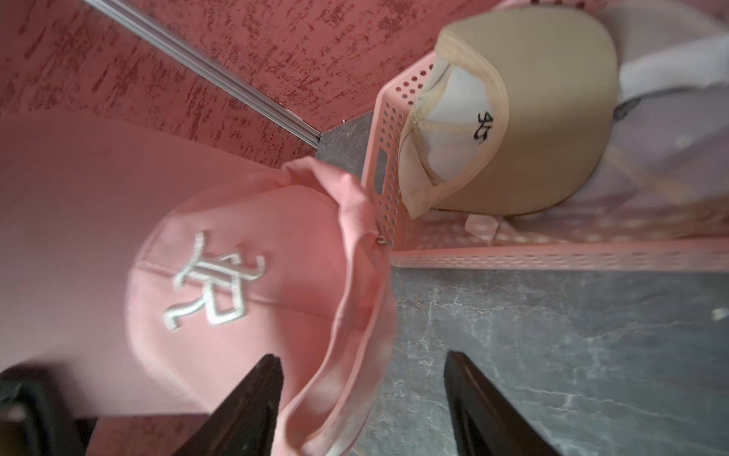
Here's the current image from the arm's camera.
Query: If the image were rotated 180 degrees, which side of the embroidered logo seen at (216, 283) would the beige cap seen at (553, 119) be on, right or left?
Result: left
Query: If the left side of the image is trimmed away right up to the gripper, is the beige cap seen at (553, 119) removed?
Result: no
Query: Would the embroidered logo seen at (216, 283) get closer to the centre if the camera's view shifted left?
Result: yes
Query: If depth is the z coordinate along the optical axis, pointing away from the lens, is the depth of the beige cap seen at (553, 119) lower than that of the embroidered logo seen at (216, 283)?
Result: no
